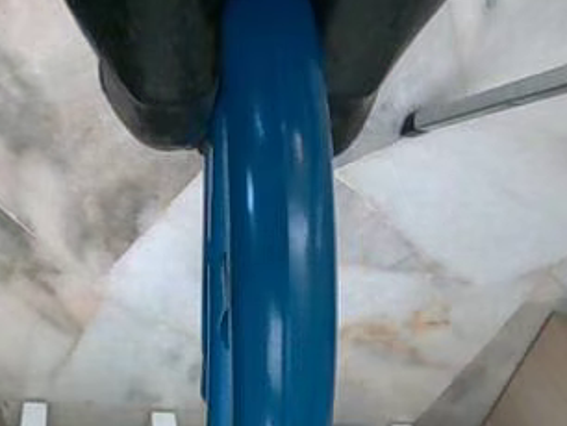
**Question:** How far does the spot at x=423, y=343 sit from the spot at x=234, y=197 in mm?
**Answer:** 1155mm.

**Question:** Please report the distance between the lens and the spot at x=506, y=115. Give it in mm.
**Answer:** 976mm.

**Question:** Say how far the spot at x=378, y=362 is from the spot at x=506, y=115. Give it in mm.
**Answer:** 438mm.

